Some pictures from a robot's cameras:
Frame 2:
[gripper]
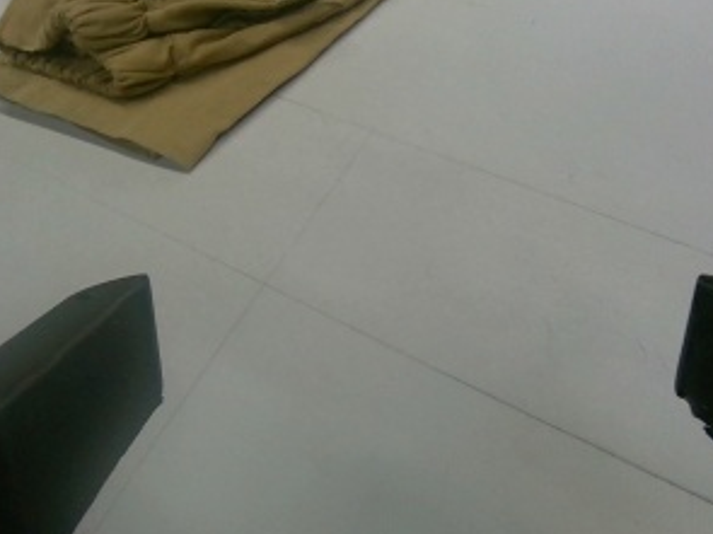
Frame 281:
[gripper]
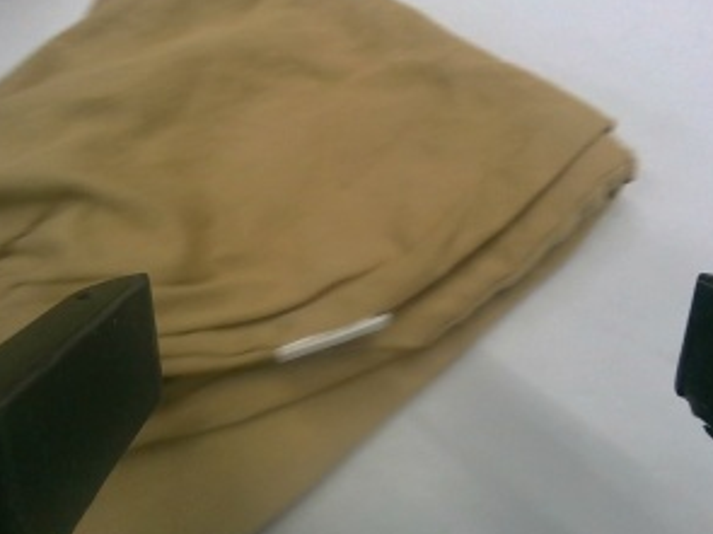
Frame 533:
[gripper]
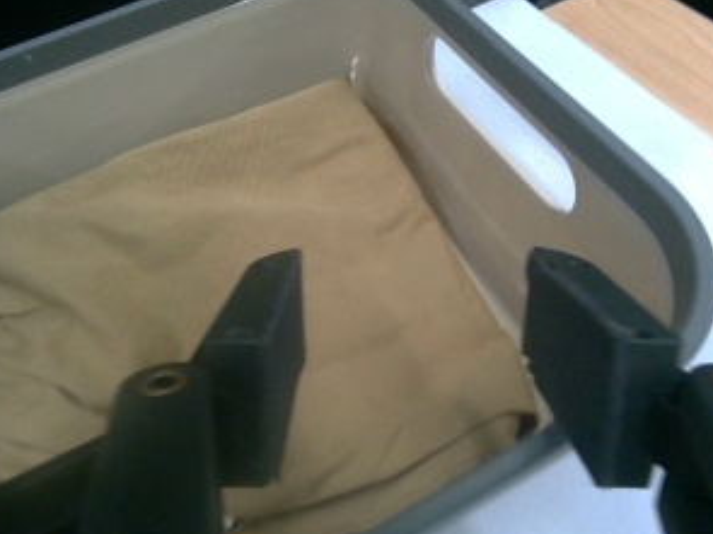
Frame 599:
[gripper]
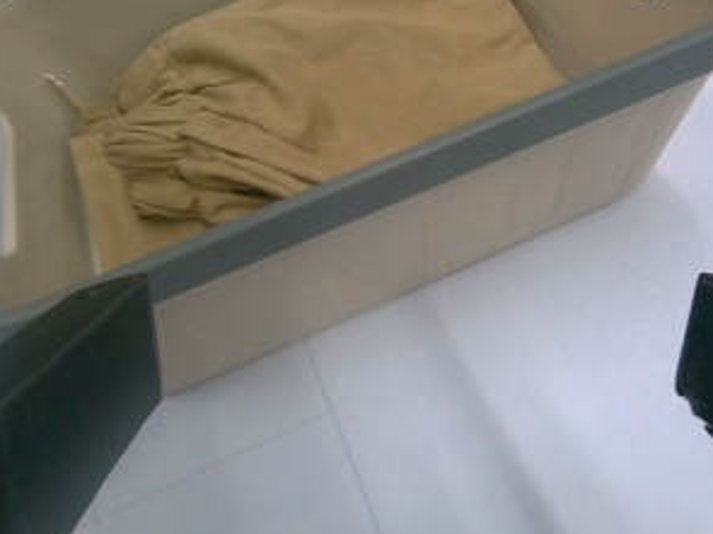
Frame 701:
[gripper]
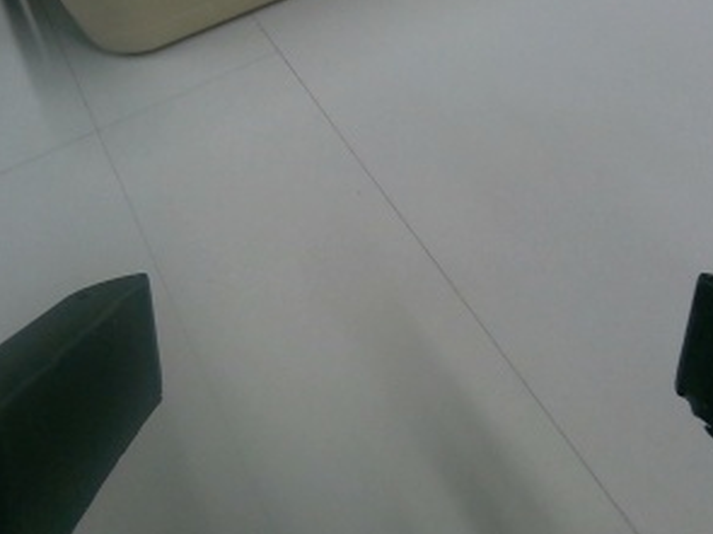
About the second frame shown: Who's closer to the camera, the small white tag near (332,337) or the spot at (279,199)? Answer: I'd say the small white tag near (332,337).
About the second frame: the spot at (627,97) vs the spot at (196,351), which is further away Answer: The farther one is the spot at (627,97).
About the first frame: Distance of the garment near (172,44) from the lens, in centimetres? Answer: The depth is 25.6 cm.
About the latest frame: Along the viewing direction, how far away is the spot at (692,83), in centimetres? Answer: The spot at (692,83) sits about 22.9 cm away.
